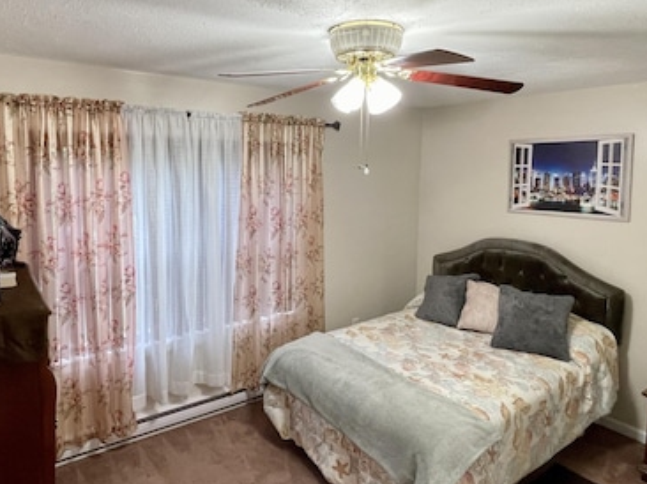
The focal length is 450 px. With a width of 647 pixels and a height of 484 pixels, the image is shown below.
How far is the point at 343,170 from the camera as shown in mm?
3784

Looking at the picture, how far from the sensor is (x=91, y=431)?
9.35ft

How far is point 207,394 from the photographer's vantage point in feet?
11.1

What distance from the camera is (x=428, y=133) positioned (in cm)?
424

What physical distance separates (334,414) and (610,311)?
6.66 ft

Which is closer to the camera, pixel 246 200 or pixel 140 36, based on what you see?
pixel 140 36

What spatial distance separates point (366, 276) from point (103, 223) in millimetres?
2256

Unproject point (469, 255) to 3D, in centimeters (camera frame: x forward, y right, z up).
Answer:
(385, 123, -9)

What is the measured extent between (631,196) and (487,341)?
4.49 ft

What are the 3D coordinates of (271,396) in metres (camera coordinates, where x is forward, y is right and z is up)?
(3.00, -0.34, -0.98)

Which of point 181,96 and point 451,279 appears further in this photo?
point 451,279

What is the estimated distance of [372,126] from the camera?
155 inches

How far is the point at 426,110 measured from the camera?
13.9 feet

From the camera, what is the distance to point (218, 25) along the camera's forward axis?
5.87 feet

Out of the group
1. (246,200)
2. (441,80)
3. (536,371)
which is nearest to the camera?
(441,80)

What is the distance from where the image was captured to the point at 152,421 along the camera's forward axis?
3.14 m

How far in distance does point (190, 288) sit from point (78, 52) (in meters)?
1.60

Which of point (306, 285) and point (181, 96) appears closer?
point (181, 96)

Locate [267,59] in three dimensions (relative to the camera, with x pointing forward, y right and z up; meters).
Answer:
(2.34, -0.30, 0.98)

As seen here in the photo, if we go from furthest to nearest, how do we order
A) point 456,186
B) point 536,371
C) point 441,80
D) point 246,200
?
1. point 456,186
2. point 246,200
3. point 536,371
4. point 441,80

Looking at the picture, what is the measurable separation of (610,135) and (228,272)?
2815 mm

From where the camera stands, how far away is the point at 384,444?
223cm

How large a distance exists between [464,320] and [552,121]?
163 centimetres
